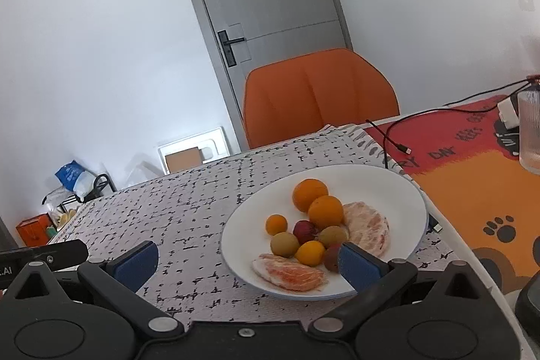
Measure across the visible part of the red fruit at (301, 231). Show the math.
Actual span ≈ 2.3 cm
Endpoints: (294, 235), (315, 226)
Apparent span = sqrt((315 - 294)^2 + (235 - 226)^2) = 23 px
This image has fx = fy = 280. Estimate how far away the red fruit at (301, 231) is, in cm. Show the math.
Distance = focal length * actual span / apparent span = 280 * 2.3 / 23 = 28.0 cm
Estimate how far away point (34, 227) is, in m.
1.93
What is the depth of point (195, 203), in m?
0.44
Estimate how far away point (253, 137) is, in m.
0.75
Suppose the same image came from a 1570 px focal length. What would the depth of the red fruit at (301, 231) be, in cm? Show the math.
Distance = focal length * actual span / apparent span = 1570 * 2.3 / 23 = 157.0 cm
